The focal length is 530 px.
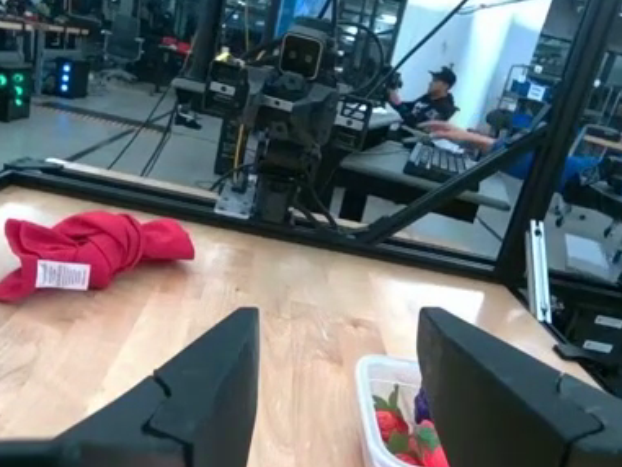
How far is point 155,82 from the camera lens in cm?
491.1

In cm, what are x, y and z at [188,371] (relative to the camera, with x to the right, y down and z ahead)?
(-1.8, 2.0, 7.5)

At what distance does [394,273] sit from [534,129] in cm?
28.9

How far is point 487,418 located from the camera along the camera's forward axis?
0.252 feet

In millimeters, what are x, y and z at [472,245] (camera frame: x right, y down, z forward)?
(306, 23, 1014)

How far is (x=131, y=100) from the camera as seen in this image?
4.783 m

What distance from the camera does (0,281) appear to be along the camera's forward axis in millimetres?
450

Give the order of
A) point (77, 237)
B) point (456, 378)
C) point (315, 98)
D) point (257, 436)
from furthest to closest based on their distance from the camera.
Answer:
point (315, 98), point (77, 237), point (257, 436), point (456, 378)

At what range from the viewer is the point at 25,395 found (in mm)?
337

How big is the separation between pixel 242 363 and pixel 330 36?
57.5 centimetres

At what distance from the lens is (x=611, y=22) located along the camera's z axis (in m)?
0.710

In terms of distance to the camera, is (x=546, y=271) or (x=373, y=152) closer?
(x=546, y=271)

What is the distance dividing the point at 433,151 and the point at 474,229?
0.297m

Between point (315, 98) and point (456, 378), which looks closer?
point (456, 378)

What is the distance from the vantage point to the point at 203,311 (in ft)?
1.686

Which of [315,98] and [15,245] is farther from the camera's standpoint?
[315,98]

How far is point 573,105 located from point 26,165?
2.582ft

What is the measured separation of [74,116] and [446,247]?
487.5cm

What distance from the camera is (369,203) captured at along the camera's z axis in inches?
46.94

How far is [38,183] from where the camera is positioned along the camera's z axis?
2.434 ft

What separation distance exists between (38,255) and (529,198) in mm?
658

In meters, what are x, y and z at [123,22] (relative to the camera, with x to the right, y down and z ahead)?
(-1.711, -1.924, 4.774)

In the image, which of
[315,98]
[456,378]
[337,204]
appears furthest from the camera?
[337,204]
